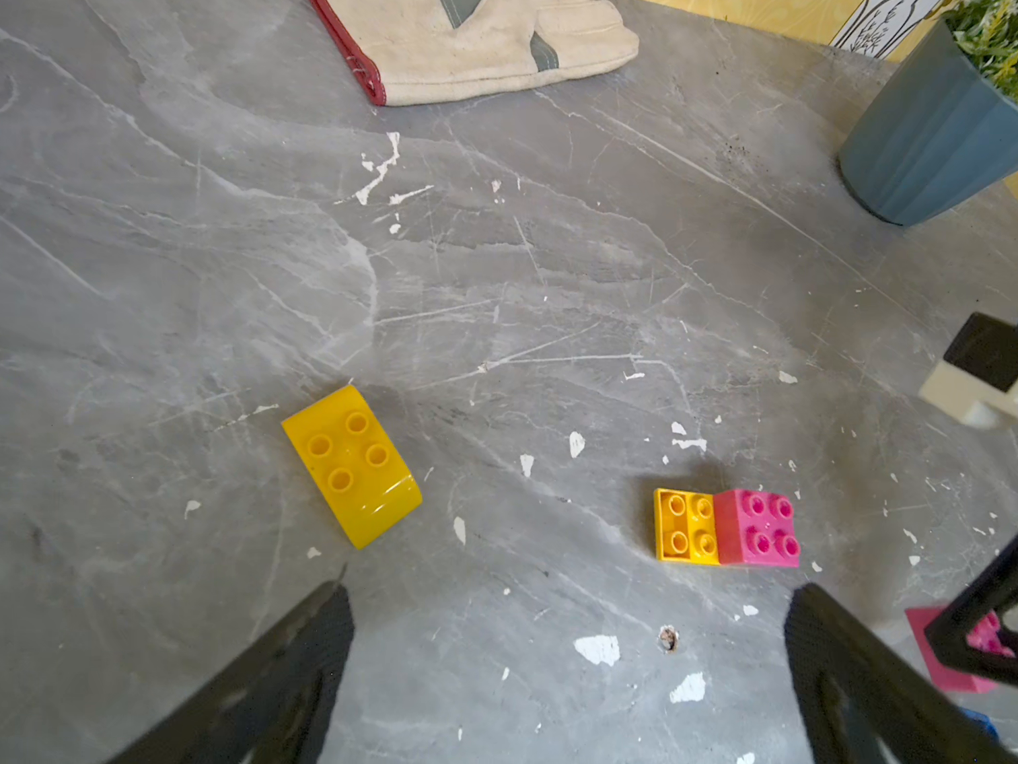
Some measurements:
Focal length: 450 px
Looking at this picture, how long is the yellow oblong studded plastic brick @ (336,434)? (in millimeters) ~60 mm
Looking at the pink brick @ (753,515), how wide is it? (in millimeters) ~36 mm
